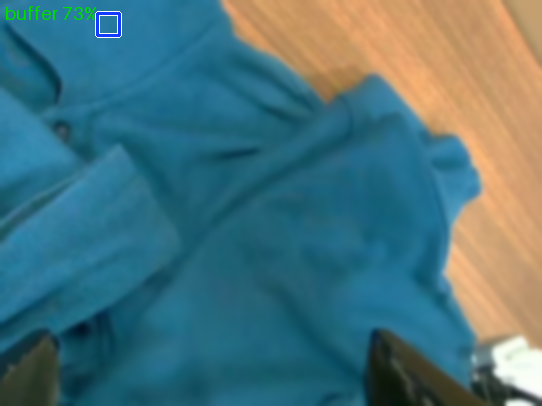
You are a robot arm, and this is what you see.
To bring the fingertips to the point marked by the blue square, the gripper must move 0.06 metres to the left, 0.02 metres up and 0.21 metres forward.
